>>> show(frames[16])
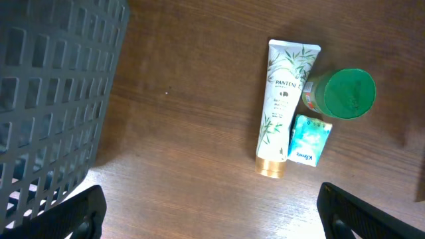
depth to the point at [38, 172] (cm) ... 22.6
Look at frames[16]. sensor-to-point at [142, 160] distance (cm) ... 38.8
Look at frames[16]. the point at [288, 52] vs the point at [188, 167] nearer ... point at [288, 52]
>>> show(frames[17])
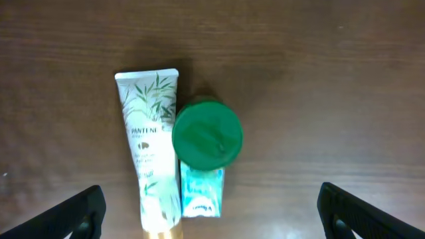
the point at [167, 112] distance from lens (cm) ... 24.4
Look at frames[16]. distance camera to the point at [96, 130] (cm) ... 35.3
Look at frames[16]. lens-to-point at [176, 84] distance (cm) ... 36.5
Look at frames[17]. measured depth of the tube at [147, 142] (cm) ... 23.7
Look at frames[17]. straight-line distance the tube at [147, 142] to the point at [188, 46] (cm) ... 12.4
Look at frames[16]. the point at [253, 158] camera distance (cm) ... 37.9
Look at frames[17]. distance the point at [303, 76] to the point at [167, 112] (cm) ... 18.1
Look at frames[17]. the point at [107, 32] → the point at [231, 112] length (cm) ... 17.9
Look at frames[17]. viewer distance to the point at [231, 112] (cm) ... 19.6
